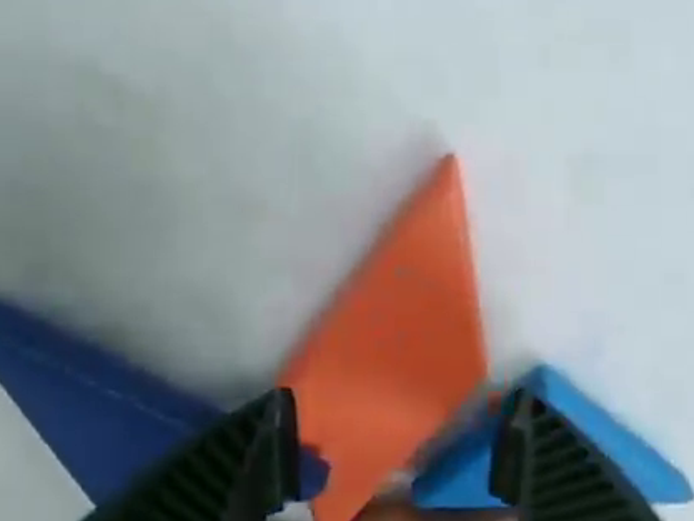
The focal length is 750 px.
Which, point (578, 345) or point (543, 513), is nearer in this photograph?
point (543, 513)

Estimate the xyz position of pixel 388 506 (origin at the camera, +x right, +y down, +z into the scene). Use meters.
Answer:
(0.008, 0.046, 0.138)

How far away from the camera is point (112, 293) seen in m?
0.123

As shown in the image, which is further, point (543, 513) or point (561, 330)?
point (561, 330)

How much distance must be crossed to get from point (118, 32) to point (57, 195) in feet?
0.089

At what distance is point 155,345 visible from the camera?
5.01 inches

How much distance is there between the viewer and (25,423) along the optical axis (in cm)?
13.6

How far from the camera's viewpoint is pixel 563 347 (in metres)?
0.124

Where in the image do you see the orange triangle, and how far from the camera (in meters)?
(396, 328), 0.117 meters

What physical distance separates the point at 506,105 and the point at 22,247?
0.078 meters

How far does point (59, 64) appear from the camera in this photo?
10.7cm

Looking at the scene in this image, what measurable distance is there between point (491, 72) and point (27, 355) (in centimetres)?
8.2

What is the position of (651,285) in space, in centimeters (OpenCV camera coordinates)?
(4.8, 0.4, 11.9)

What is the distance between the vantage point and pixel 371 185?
0.370 ft

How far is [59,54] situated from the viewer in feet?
0.349

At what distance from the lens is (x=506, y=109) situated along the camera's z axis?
107mm

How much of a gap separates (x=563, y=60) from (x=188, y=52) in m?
0.051

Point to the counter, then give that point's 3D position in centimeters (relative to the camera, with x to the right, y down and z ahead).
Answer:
(115, 79), at (-3.3, -2.5, 10.7)
